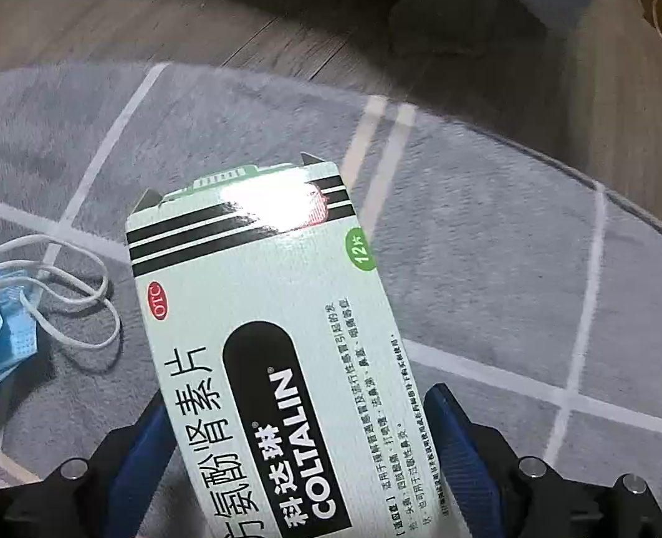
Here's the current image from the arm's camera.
For this image, determine the depth of the point at (216, 388). Reply in plain English.

It's 9.6 centimeters away.

What's the distance to the point at (401, 65) from the camera position? Reply in plain English.

Looks like 48.1 centimeters.

Taking 100 centimeters as the threshold, is the point at (21, 40) beyond it from the camera? Write 1 for yes and 0 for no.

0

